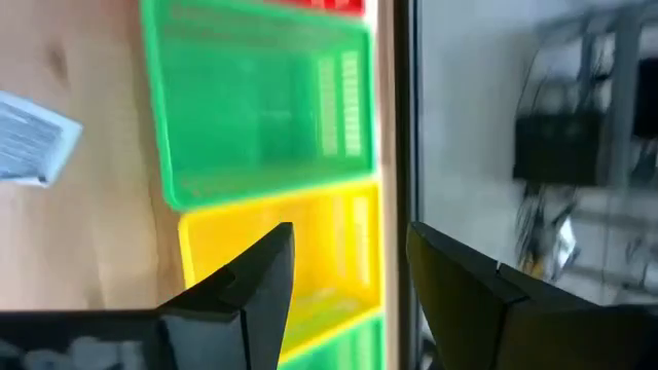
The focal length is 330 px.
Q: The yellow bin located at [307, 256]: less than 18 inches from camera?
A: yes
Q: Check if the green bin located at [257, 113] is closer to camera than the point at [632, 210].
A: yes
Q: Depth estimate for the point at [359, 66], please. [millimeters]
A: 253 millimeters
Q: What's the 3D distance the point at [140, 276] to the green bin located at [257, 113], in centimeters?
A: 13.9 centimeters
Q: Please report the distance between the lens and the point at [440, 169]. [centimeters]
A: 187.9 centimeters
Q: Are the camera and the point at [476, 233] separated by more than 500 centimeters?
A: no
